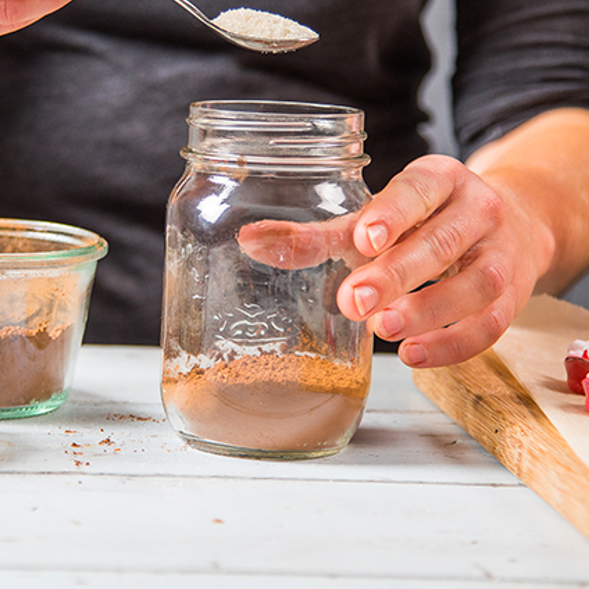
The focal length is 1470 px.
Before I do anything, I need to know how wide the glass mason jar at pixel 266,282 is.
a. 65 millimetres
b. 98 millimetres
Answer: a
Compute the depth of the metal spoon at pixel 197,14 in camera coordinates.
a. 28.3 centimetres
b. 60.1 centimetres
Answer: b
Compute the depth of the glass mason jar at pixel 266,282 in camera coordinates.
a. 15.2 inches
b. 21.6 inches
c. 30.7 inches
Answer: b
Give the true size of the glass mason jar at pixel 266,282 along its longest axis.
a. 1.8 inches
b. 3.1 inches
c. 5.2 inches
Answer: c
